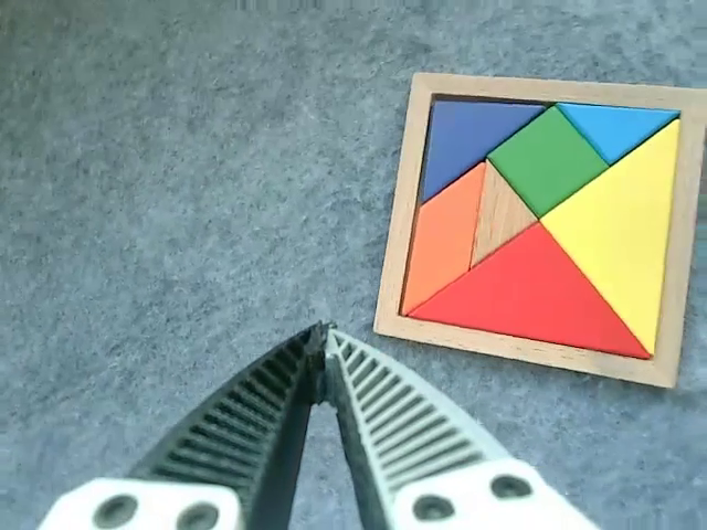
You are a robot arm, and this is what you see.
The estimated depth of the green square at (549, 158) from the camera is 21.1 cm.
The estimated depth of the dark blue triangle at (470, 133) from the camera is 22.0 cm.
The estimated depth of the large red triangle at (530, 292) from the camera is 20.5 cm.
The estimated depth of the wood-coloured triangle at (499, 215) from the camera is 21.3 cm.
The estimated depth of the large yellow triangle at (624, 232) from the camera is 20.1 cm.
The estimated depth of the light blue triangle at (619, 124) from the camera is 20.6 cm.
